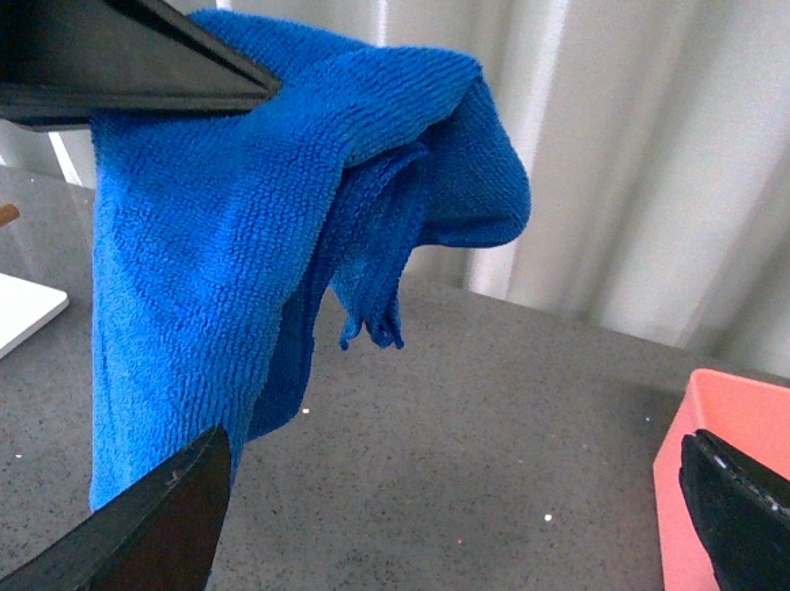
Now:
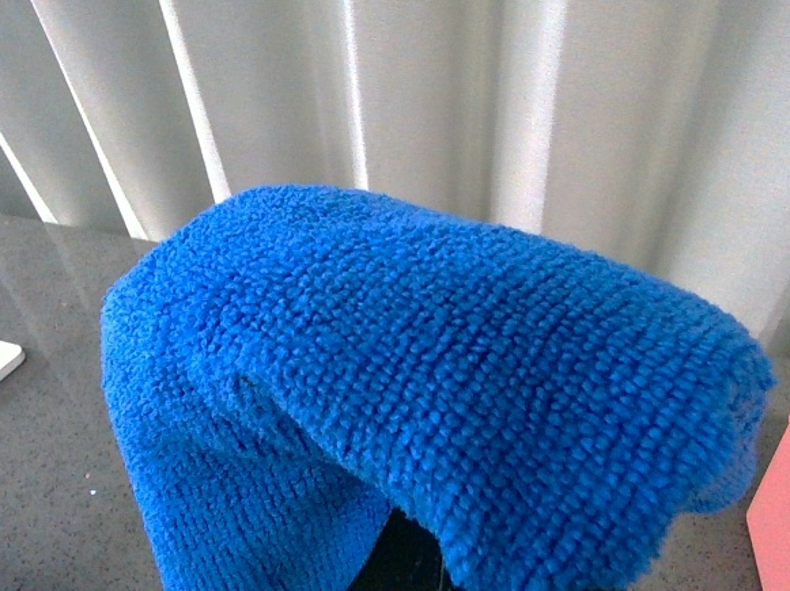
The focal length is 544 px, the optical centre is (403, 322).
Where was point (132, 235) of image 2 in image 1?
hidden
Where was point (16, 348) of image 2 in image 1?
[63, 294]
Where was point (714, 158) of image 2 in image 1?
[658, 188]
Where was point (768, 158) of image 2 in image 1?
[697, 193]
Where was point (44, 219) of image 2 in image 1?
[69, 180]
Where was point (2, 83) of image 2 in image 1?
hidden
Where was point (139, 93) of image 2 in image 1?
hidden
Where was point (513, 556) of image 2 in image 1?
on the gripper
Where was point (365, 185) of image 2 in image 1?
hidden
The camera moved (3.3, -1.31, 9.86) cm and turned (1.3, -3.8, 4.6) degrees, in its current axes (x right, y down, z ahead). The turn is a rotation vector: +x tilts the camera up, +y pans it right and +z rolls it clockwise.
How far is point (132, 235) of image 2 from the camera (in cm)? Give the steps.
Match in image 1: hidden, so can't triangulate
Depth by eye ≈ 67.8 cm
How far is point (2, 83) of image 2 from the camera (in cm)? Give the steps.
Match in image 1: hidden, so can't triangulate
Depth by eye ≈ 56.9 cm
